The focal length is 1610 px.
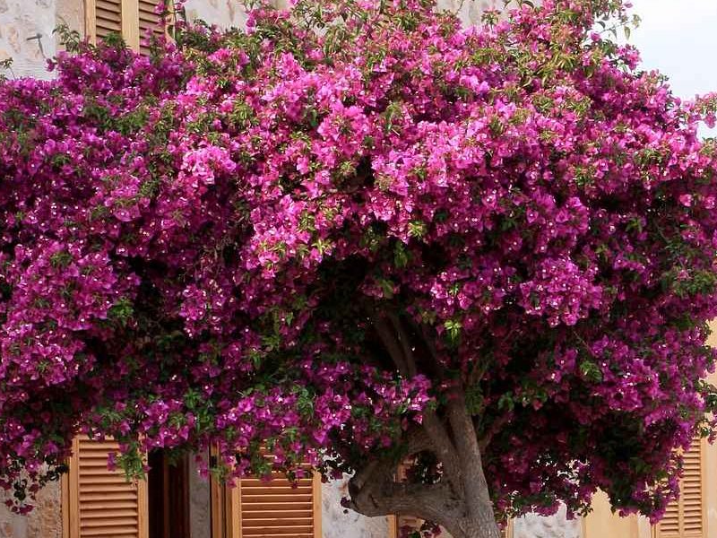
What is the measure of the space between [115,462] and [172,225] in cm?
110

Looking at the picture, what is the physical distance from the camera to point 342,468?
28.7 feet

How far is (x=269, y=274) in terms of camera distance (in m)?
6.98

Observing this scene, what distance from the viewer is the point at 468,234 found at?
7301 mm

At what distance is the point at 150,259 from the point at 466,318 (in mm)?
1482

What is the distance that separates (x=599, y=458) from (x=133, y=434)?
272 cm

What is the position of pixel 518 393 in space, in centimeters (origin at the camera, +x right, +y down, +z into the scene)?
(78, 61, 790)

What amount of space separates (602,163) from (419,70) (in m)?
0.94

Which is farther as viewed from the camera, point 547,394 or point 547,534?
point 547,534

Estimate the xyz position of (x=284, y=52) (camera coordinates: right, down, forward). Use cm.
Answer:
(-36, -105, 779)

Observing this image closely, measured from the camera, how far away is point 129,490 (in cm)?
1006

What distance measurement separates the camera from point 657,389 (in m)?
7.54

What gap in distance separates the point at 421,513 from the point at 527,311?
1.79m

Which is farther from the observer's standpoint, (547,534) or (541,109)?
(547,534)

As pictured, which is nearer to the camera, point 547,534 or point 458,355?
point 458,355

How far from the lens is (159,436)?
7202 millimetres

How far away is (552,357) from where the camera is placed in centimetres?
765

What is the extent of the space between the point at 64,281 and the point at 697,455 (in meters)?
9.09

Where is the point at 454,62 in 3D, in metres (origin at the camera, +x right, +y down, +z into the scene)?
(0.45, -0.97, 7.55)

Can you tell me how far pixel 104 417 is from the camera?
724cm

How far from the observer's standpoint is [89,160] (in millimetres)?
7530
